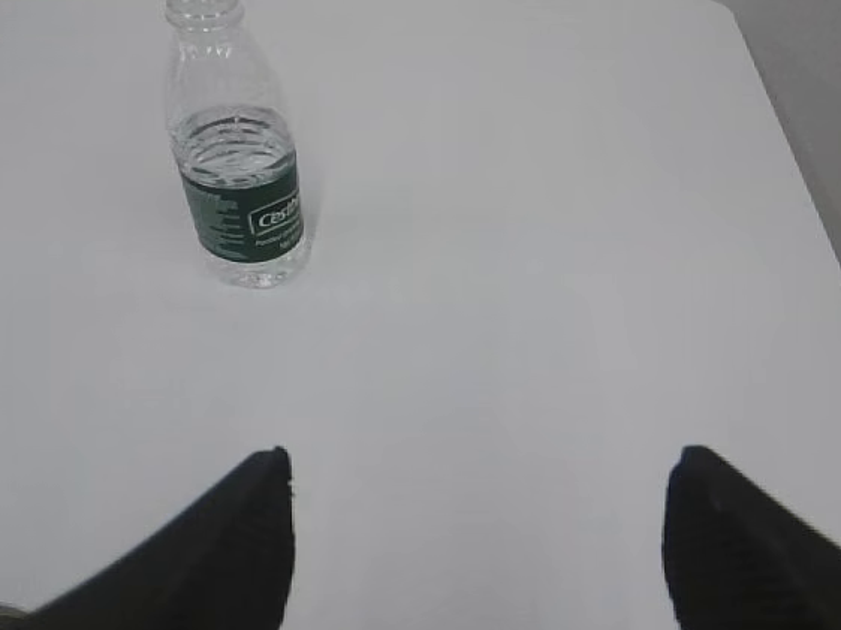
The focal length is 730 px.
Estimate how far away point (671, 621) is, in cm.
32.4
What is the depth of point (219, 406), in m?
0.38
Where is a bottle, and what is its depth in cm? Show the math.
Location: (234, 151)
Opposite edges: (172, 148), (285, 119)
Apparent size = √((285 − 172)² + (148 − 119)²) = 117 px
Physical size ≈ 5.7 cm
Depth = focal length × physical size ÷ apparent size = 730 × 5.7 ÷ 117 = 35.6 cm
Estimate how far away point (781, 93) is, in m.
0.80
